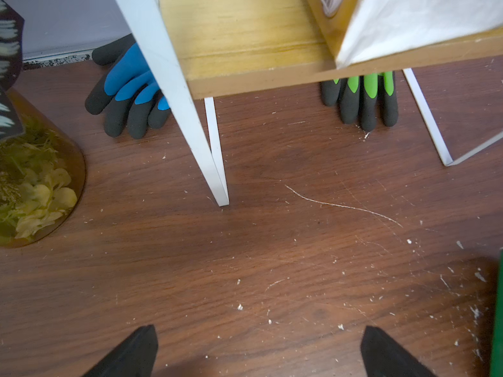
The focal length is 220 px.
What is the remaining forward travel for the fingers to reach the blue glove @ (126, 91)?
Close to 9.1in.

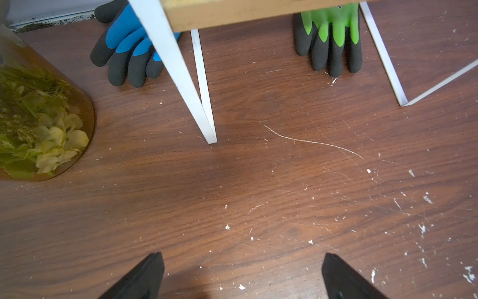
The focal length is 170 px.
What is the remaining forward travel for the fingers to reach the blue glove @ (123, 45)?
Close to 8.5in.

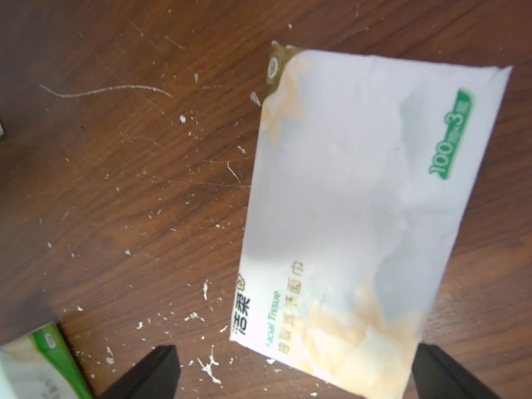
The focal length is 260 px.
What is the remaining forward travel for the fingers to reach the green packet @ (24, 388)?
Close to 3.3in.

